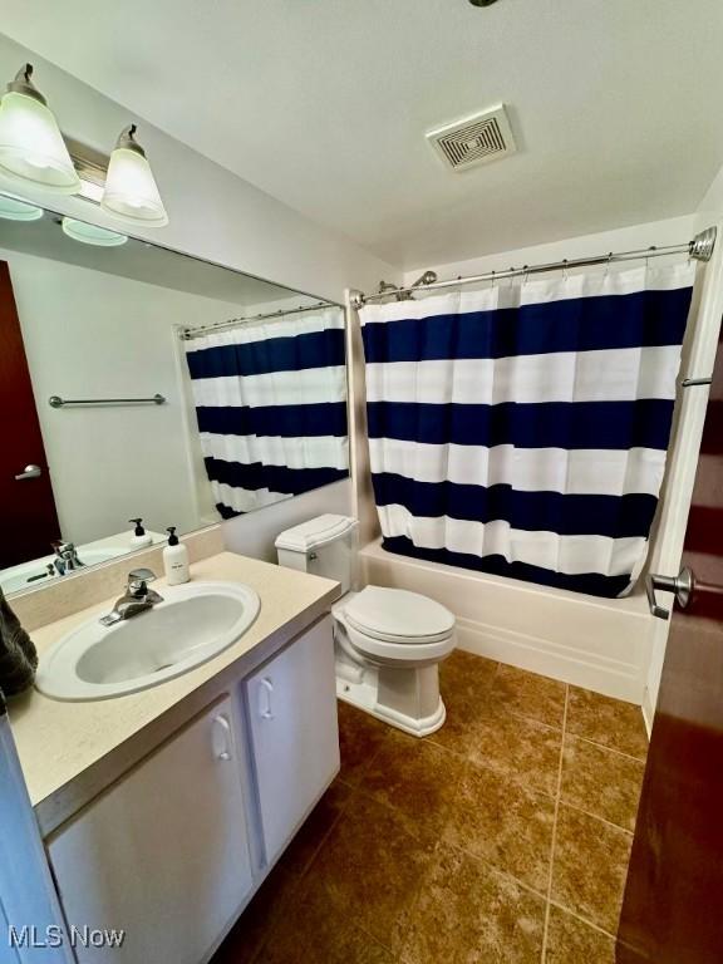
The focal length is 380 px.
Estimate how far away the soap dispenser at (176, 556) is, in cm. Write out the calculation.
Endpoints: (171, 526), (179, 584)
Real span ≈ 17.8 cm
Span in pixels = √((179 - 171)² + (584 - 526)²) = 59 px
Distance from the camera = focal length × real span / span in pixels = 380 × 17.8 / 59 = 114.6 cm
